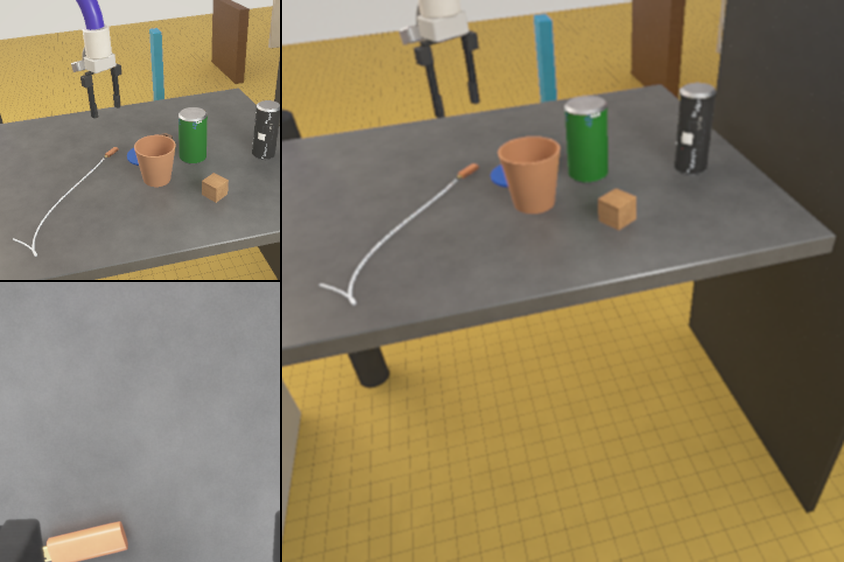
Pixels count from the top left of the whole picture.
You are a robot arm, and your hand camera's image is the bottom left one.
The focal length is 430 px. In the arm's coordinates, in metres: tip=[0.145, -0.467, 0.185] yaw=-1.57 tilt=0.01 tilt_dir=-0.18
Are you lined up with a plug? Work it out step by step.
Plug: pixel (86, 544)
Spot straight below the gripper: (152, 439)
Error right in the picture ≈ -0.034 m
Error up in the picture ≈ -0.049 m
Picture right, in the arm's axes = (cos(yaw), sin(yaw)) = (cos(-1.57), sin(-1.57)) = (0.001, -1.000)
Picture up, in the arm's axes = (-sin(yaw), cos(yaw)) = (1.000, 0.001)
Move = error right * picture right + error up * picture up = -0.034 * (0.001, -1.000) + (-0.049) * (1.000, 0.001) = (-0.049, 0.034) m
New position = tip + move = (0.145, -0.467) + (-0.049, 0.034) = (0.096, -0.433) m
Length of the move = sqrt((-0.049)^2 + 0.034^2) = 0.060 m
Lined up (within 0.02 m)? 0.060 >= 0.02, so no
